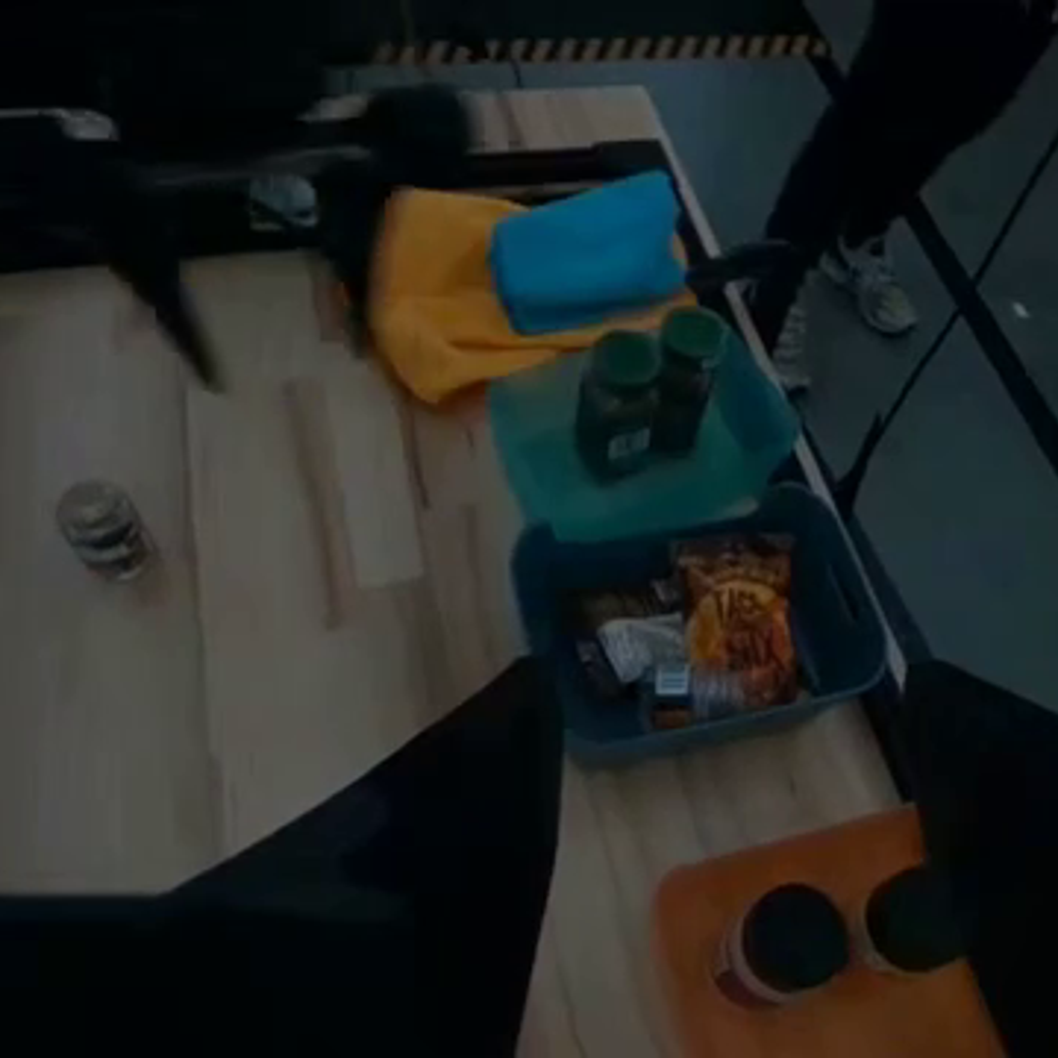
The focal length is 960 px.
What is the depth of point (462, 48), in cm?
228.3
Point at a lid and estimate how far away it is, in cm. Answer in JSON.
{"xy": [915, 927], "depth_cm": 44.0}
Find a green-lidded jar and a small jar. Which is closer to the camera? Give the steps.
Green-lidded jar: pixel (627, 354), depth ≈ 61.3 cm
Small jar: pixel (783, 953), depth ≈ 42.4 cm
Compare the depths: 42.4 < 61.3
Answer: small jar
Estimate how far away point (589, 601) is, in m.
0.610
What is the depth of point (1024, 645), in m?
1.671
